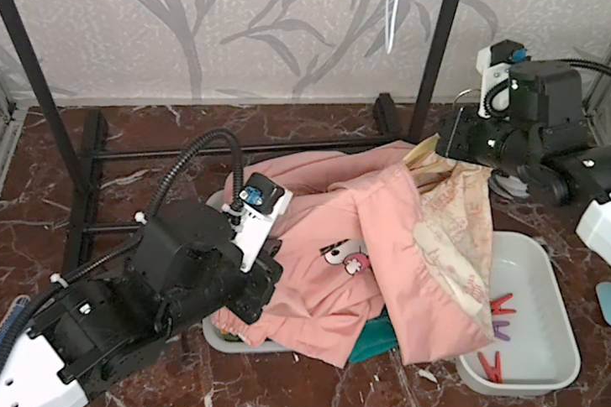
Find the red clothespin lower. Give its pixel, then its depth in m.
(492, 371), 0.882 m
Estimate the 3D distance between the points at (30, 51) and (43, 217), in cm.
35.6
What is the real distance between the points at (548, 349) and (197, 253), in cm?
65.2
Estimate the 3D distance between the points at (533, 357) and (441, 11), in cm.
51.7
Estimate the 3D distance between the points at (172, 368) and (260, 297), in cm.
36.0
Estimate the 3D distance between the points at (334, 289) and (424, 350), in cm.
13.3
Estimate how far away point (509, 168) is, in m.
0.660
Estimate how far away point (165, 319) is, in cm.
53.3
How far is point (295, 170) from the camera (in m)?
0.914
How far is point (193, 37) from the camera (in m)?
1.159
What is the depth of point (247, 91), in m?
1.245
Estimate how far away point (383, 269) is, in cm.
71.6
